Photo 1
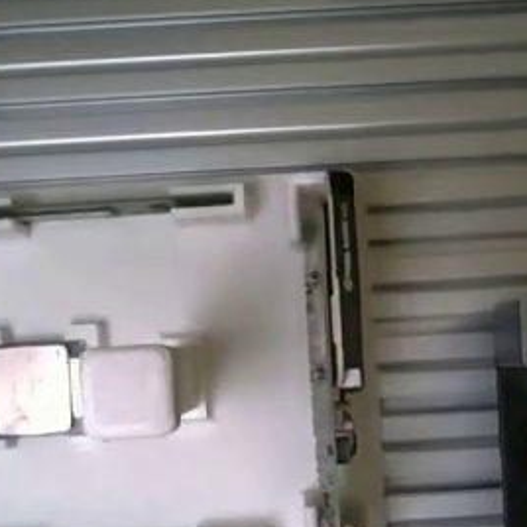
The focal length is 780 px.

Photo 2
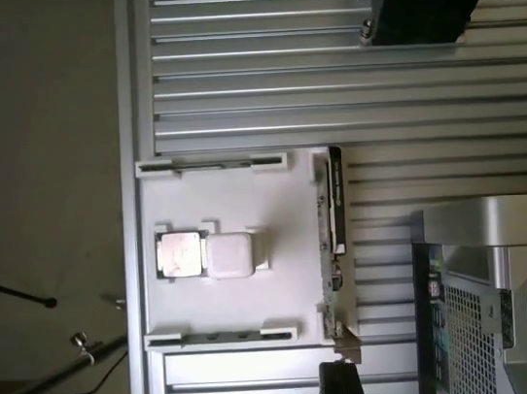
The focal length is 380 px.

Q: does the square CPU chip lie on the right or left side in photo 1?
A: Left.
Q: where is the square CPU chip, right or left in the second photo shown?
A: Left.
